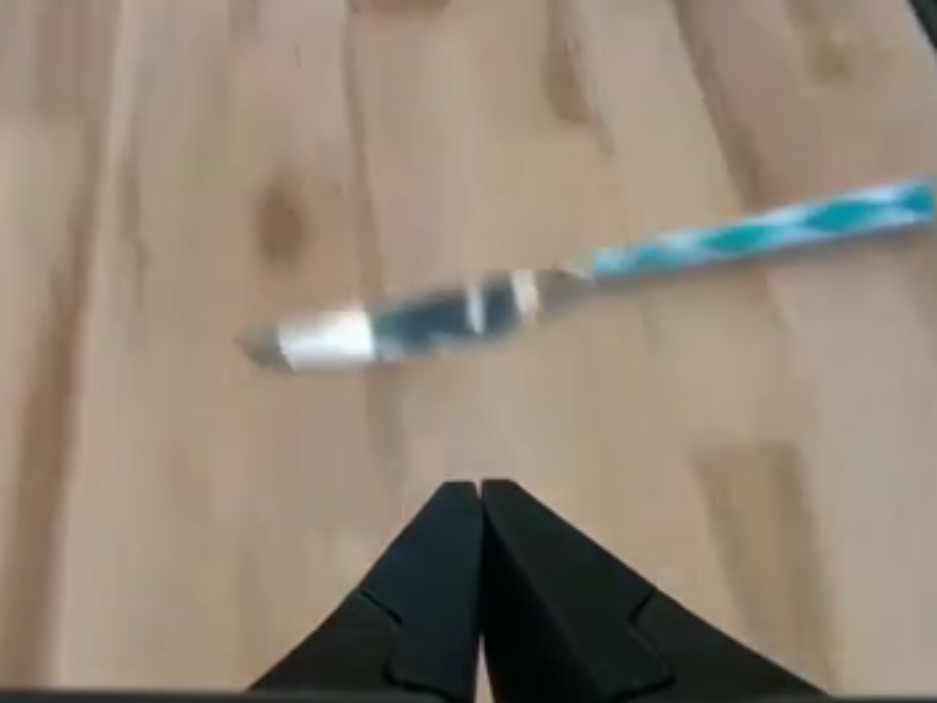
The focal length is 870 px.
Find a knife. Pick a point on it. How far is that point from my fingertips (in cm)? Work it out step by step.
Where the fingertips would meet: at (487, 524), depth ≈ 11.0 cm
Knife: at (376, 334), depth ≈ 27.2 cm
Forward = object depth − fingertip depth = 27.2 − 11.0 = 16.2 cm
Right of the fingertips ≈ -2.0 cm
Down from the fingertips ≈ -3.1 cm
Straight-line distance = √(forward² + right² + down²) = √(16.2² + (-2.0)² + (-3.1)²) = 16.6 cm
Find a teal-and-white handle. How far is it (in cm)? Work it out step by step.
Location: (885, 209)
Edges: (588, 264), (934, 200)
Span in the image = √((934 − 588)² + (264 − 200)²) = 352 px
Actual span ≈ 11.6 cm
Distance from the camera = focal length × actual span / span in the image = 870 × 11.6 / 352 = 28.7 cm
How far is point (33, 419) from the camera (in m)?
0.260
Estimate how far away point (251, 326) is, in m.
0.275
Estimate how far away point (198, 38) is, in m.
0.338
